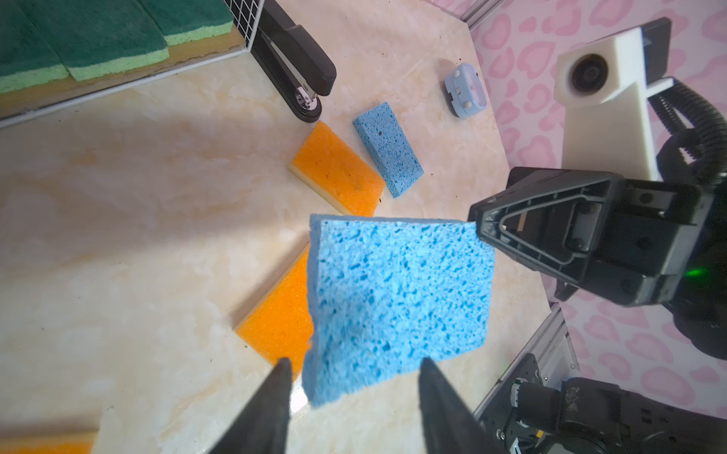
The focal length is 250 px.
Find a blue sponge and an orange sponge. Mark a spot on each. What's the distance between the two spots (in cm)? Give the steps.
Blue sponge: at (400, 276), depth ≈ 12.5 cm
Orange sponge: at (326, 164), depth ≈ 29.8 cm
Difference across the image ≈ 10.6 cm
Depth difference = 29.8 − 12.5 = 17.3 cm
Distance = √(difference across the image² + depth difference²) = √(10.6² + 17.3²) = 20.3 cm
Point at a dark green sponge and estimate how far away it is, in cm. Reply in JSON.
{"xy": [104, 36], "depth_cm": 18.9}
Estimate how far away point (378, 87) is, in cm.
40.8
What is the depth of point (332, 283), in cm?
10.9
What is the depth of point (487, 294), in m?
0.157
